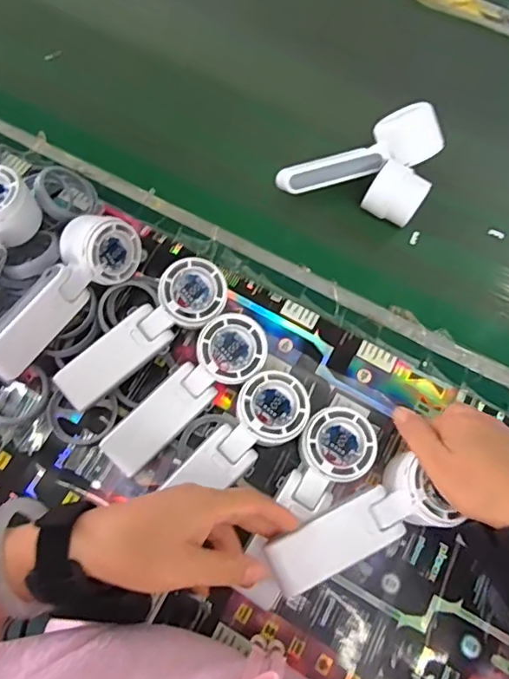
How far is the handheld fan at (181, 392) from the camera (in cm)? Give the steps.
Endpoints: (104, 456), (260, 326)
True size ≈ 17.0 cm
Size in pixels = √((260 − 104)² + (456 − 326)²) = 203 px
Focal length ≈ 520 px
Distance from the camera = focal length × true size / size in pixels = 520 × 17.0 / 203 = 43.5 cm
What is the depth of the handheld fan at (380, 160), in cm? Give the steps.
Endpoints: (277, 188), (433, 107)
True size ≈ 17.7 cm
Size in pixels = √((433 − 277)² + (188 − 107)²) = 176 px
Distance from the camera = focal length × true size / size in pixels = 520 × 17.7 / 176 = 52.3 cm
